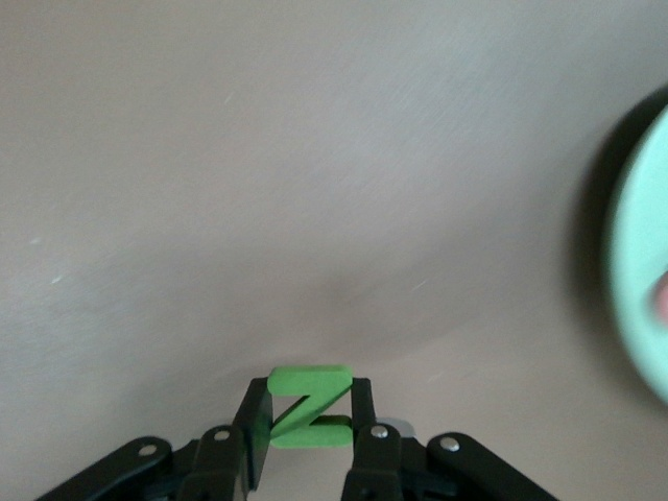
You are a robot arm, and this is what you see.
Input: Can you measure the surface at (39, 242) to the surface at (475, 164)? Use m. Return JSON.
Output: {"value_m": 0.216}
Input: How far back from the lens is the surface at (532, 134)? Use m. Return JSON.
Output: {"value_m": 0.204}
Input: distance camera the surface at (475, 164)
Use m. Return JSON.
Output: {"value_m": 0.203}
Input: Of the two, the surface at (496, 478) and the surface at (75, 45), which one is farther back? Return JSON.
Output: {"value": "surface at (75, 45)"}
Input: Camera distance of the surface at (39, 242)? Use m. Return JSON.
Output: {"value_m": 0.190}
